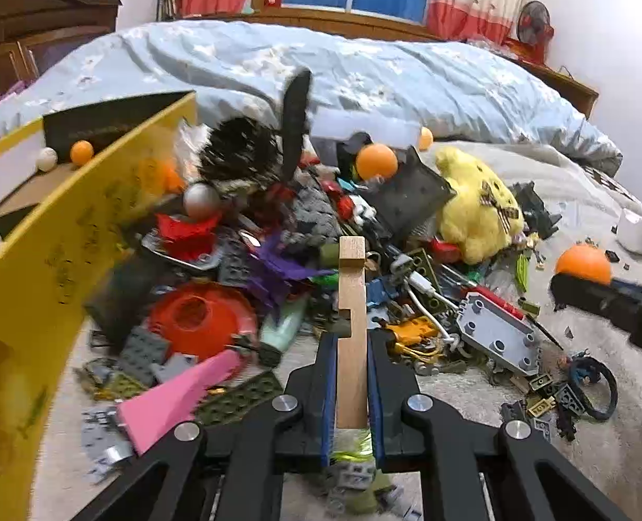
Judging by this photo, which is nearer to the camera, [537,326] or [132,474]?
[132,474]

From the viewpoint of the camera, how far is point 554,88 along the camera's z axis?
5.006ft

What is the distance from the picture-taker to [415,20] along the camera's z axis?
2125mm

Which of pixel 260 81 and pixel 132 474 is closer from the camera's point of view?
pixel 132 474

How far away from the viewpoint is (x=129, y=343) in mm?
162

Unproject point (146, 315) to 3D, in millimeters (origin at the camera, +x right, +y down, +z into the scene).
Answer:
(-110, 34, 177)

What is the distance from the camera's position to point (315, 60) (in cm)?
56.7

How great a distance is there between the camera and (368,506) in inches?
4.29

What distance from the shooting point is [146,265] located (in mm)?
194

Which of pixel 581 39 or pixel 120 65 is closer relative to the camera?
pixel 120 65

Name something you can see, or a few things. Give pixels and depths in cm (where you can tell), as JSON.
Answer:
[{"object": "notched wooden block", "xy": [351, 314], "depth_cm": 12.0}, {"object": "yellow cardboard box", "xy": [18, 325]}, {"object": "red cone", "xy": [201, 320], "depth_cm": 17.4}]

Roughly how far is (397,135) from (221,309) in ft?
0.770

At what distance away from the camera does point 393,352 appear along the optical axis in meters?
0.179

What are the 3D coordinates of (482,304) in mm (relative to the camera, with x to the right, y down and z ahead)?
(107, 30, 194)

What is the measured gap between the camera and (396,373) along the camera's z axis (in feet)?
0.305

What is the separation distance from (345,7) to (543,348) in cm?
289.0

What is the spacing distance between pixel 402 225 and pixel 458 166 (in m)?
0.071

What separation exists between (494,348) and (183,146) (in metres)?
0.271
